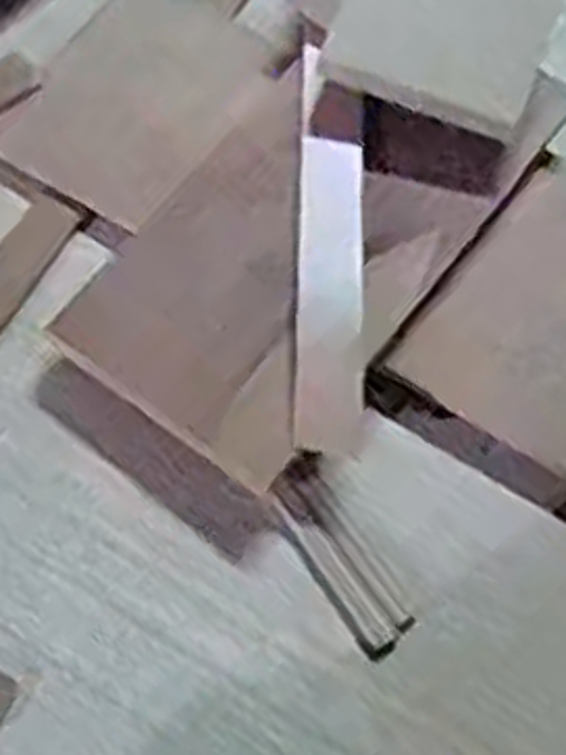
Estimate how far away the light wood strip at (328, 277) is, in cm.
75.0
